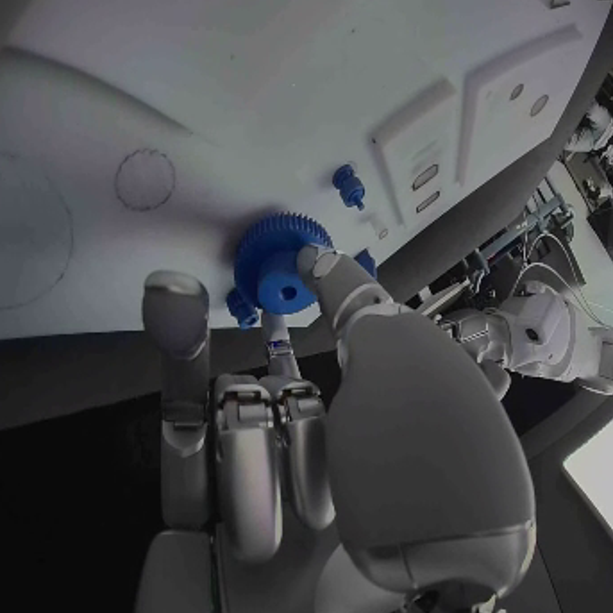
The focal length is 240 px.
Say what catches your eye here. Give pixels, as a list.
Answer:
- gear (286,261)
- board (131,84)

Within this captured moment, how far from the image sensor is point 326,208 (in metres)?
0.152

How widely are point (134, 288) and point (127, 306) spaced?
13mm

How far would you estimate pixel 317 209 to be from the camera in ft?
0.488

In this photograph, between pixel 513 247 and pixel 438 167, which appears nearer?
pixel 438 167

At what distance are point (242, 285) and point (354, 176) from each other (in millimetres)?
81

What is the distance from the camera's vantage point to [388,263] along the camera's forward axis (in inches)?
12.05

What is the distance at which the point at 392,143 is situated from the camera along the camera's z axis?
0.384 ft

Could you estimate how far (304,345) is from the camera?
415mm

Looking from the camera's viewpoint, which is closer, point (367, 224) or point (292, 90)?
point (292, 90)

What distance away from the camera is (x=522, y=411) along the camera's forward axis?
6.231 ft

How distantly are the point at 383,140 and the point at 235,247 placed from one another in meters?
0.095

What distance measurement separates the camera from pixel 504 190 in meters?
0.272

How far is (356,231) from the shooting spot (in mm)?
195

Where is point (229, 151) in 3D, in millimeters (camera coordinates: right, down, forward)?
(-31, -50, 88)

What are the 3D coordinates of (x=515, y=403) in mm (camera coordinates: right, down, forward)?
(2382, 814, 1970)

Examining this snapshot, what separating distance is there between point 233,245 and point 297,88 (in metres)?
0.078
